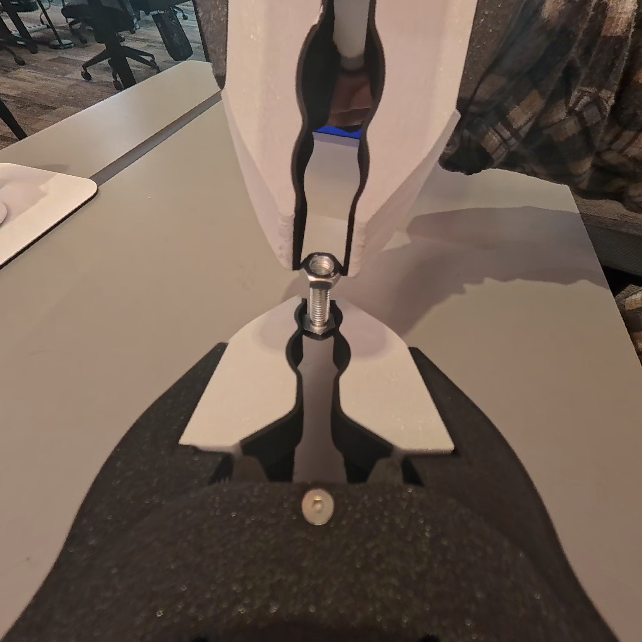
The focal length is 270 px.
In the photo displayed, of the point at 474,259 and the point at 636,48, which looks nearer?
the point at 636,48

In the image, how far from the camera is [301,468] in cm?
17.0

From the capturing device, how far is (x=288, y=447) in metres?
0.073

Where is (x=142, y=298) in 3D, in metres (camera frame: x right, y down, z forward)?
(-0.158, -0.020, 0.239)

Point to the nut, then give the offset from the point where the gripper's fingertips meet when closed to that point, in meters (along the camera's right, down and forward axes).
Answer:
(320, 270), offset (0.001, -0.009, -0.045)

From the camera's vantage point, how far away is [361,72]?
11.6 cm

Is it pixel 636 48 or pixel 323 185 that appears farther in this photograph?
pixel 323 185

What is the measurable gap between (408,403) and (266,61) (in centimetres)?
10.6

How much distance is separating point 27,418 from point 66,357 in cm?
4.5

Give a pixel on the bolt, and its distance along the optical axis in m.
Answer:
[317, 309], 0.106 m

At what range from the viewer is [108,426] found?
0.180m

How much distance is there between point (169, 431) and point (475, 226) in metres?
0.360

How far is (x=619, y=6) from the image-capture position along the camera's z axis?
0.149 meters

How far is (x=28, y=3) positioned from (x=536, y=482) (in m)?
6.717

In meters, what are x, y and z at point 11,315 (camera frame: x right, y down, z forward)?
(-0.256, -0.005, 0.223)

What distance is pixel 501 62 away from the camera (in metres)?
0.154

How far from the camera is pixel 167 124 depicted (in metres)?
0.430

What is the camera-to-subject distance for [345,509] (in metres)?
0.049

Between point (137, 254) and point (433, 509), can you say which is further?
point (137, 254)
